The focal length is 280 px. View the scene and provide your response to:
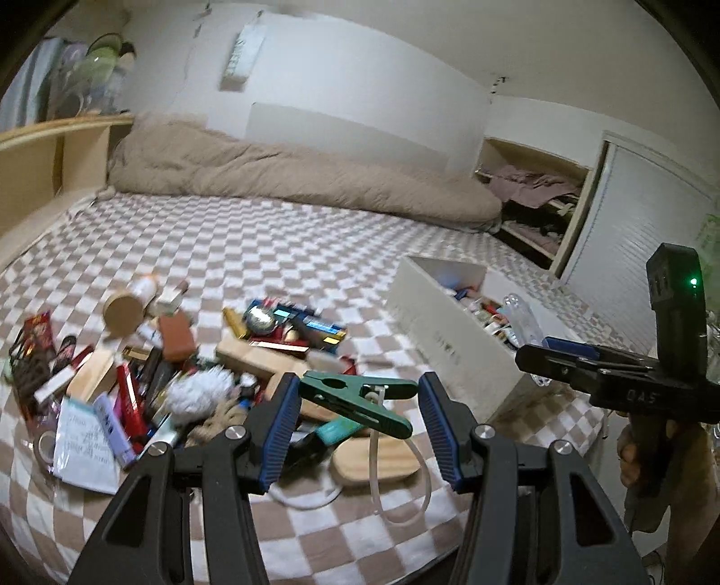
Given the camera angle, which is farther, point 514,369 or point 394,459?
point 514,369

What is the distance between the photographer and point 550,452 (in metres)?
0.061

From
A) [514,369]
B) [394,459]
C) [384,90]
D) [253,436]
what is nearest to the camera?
[253,436]

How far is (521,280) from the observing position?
3.151 ft

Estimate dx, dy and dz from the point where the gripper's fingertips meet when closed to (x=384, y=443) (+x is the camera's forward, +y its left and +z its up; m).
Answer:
(0.118, -0.027, -0.097)

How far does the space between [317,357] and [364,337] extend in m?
0.139

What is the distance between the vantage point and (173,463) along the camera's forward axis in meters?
0.061

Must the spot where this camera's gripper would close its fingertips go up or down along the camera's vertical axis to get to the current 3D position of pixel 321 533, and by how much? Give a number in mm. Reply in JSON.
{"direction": "down", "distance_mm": 157}

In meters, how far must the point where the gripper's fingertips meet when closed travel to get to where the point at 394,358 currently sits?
0.292

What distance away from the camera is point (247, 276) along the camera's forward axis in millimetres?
512

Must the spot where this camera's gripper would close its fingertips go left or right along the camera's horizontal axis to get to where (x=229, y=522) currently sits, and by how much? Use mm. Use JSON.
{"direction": "left", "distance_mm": 28}

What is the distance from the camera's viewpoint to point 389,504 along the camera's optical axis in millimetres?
214

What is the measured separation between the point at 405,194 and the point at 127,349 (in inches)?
45.56

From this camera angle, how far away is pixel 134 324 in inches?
11.68

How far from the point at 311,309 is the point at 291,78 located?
121.6cm

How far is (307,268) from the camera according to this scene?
0.595 metres

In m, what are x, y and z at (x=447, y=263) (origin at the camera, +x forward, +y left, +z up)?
(0.553, -0.189, 0.094)

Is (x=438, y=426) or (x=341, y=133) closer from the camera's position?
(x=438, y=426)

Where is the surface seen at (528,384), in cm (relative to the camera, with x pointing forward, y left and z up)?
(30.2, -22.3, -10.0)

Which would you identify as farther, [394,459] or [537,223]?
[537,223]

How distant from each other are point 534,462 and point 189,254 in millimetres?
652

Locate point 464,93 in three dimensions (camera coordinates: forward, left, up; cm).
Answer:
(122.1, -65.9, 132.3)

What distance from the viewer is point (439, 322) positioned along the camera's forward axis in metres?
0.402

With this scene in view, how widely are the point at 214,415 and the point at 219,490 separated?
19.3 cm

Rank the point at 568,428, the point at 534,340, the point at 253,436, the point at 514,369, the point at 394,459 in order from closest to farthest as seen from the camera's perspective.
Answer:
the point at 253,436 → the point at 534,340 → the point at 394,459 → the point at 514,369 → the point at 568,428

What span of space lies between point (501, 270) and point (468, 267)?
0.530 meters

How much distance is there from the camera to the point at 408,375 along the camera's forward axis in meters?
0.390
